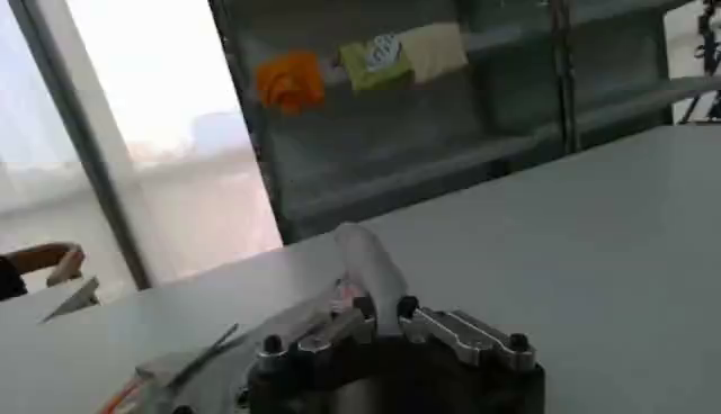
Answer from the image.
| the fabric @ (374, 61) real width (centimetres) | 18.0 |
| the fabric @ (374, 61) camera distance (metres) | 1.091 |
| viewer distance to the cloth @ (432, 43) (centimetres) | 112.6 |
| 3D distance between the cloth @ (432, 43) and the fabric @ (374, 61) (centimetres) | 19.2 |
